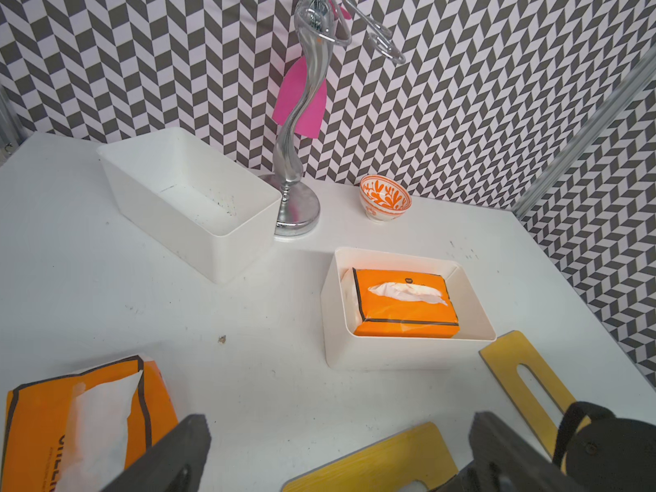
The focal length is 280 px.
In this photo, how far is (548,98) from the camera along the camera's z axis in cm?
64.9

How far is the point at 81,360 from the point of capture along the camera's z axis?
29.1 cm

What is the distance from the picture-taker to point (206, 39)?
47.5 centimetres

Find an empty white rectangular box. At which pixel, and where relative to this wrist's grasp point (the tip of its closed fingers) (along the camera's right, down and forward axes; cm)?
(241, 256), offset (-12.6, -4.0, 31.2)

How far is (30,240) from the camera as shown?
0.37 metres

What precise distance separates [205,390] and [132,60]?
0.51 meters

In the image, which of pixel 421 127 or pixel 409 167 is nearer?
pixel 421 127

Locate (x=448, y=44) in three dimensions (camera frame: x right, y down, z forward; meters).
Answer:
(0.228, -0.353, 0.544)

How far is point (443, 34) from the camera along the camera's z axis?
0.53 m

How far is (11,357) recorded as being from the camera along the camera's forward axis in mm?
277

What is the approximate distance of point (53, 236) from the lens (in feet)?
1.25

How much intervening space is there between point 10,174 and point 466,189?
37.28 inches

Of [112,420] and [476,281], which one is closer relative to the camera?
[112,420]

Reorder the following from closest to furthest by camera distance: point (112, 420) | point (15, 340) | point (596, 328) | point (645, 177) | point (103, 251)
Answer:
1. point (112, 420)
2. point (15, 340)
3. point (103, 251)
4. point (596, 328)
5. point (645, 177)

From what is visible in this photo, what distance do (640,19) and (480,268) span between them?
1.771ft

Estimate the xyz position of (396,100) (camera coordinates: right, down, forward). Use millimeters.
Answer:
(146, -284, 598)

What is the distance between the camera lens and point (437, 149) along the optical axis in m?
0.69

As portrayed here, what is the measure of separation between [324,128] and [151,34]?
0.32 m
